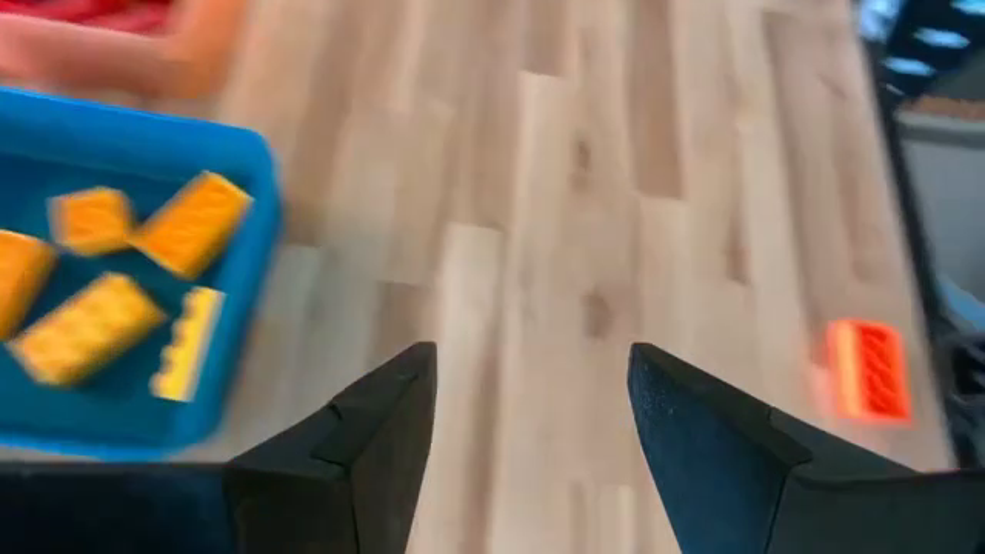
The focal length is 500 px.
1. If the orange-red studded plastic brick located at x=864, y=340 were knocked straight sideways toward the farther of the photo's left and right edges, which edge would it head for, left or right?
Left
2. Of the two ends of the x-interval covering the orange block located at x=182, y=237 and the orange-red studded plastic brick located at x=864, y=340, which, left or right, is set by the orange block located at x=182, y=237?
Left
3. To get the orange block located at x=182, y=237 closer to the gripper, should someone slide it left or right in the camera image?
Right
